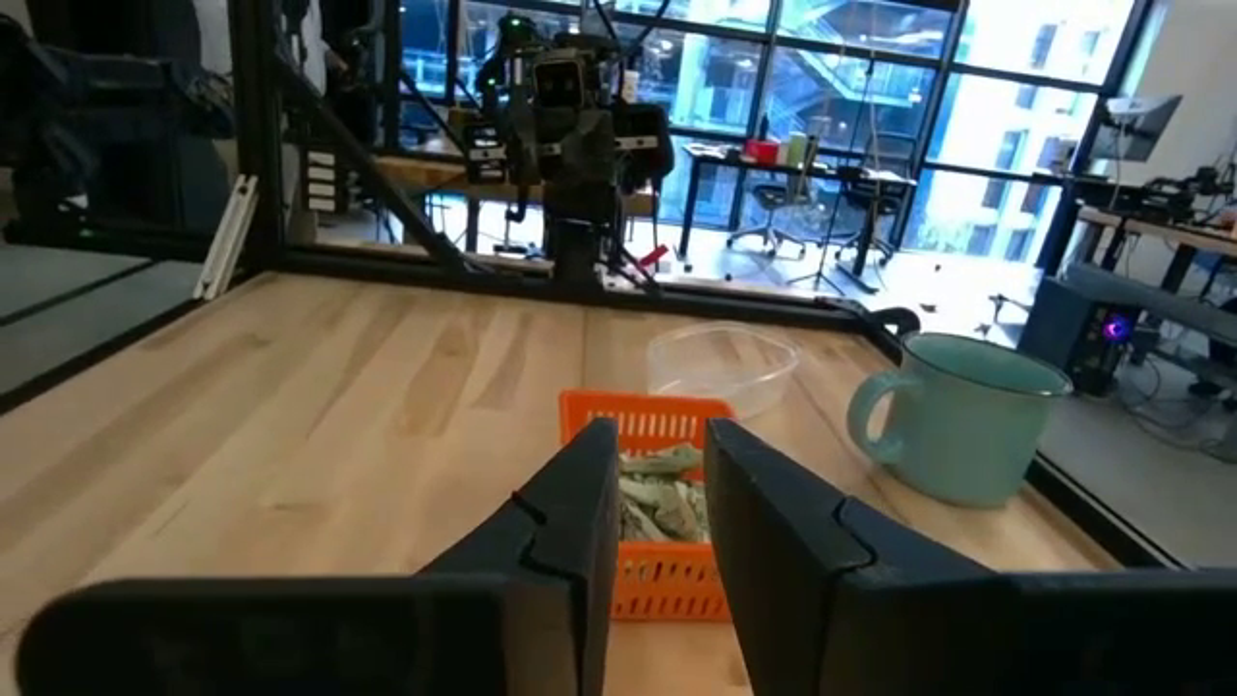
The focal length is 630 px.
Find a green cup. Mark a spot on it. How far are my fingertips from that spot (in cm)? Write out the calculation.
Where the fingertips would meet: pixel (675, 451), depth ~ 10.9 cm
Green cup: pixel (977, 393), depth ~ 40.8 cm
Ahead = object depth - fingertip depth = 40.8 - 10.9 = 29.9 cm
Right of the fingertips ~ 22.6 cm
Down from the fingertips ~ 1.4 cm
Total distance = sqrt(ahead**2 + right**2 + down**2) = sqrt(29.9**2 + 22.6**2 + 1.4**2) = 37.5 cm
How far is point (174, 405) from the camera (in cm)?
43.2
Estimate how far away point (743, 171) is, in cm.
426.3
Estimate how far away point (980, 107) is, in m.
4.173
